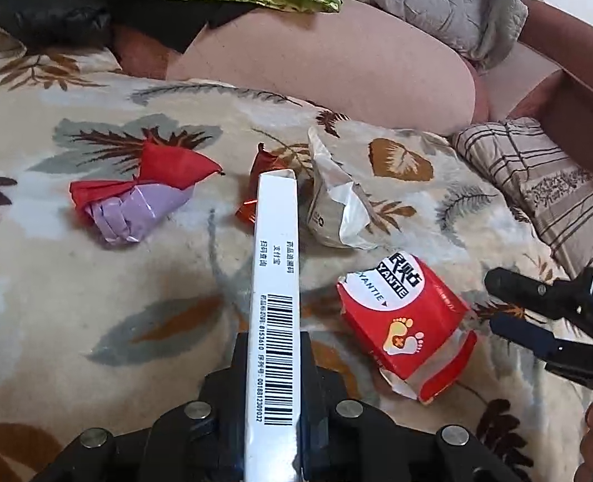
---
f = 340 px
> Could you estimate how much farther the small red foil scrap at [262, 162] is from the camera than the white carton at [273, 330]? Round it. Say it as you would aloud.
fifteen centimetres
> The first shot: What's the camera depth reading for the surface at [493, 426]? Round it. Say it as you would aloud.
eighteen centimetres
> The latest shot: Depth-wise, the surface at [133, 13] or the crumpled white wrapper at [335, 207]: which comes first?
the crumpled white wrapper at [335, 207]
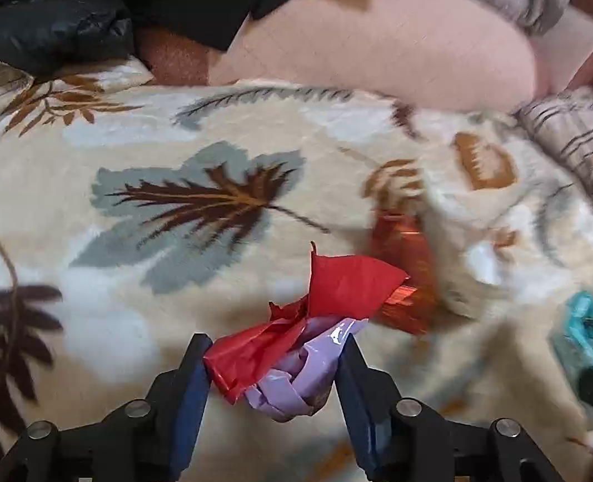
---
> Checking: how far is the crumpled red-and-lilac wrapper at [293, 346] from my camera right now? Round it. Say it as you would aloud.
ten centimetres
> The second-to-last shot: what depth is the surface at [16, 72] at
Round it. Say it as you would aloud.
twenty-five centimetres
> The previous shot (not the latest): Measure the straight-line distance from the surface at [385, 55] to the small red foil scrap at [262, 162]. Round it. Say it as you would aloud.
forty-four centimetres
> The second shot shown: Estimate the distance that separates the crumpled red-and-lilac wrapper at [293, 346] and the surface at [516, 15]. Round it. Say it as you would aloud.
eighty-six centimetres
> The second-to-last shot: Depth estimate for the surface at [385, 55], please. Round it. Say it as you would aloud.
fifty-two centimetres
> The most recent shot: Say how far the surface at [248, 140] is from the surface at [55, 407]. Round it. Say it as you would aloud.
twenty-four centimetres
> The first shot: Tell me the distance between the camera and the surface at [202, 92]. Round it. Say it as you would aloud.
thirty-nine centimetres
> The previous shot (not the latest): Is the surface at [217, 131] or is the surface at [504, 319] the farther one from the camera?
the surface at [217, 131]
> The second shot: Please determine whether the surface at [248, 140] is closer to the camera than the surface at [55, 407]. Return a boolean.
false
